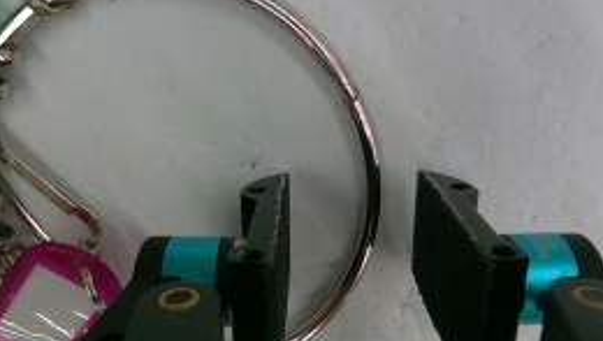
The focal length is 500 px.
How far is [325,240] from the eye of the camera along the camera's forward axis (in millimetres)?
108

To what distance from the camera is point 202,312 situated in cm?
6.3

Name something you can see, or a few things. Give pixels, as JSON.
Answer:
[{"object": "key ring", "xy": [337, 114]}]

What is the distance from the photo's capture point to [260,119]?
0.338 ft

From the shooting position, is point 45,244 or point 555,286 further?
point 45,244

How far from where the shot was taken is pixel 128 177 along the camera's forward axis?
10.5 cm

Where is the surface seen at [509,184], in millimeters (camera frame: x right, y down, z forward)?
(44, 3, 107)

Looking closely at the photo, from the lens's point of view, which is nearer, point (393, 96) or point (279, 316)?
point (279, 316)

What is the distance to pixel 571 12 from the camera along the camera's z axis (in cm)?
10.0

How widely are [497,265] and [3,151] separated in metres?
0.096

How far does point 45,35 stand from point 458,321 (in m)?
0.092

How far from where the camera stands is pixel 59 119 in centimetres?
10.2

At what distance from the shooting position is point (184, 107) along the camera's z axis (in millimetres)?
102

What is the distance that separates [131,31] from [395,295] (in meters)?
0.078

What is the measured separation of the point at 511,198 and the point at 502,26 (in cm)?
3.5

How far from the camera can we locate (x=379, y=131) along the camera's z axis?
10.4cm

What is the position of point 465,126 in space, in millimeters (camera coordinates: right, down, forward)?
(34, -9, 104)
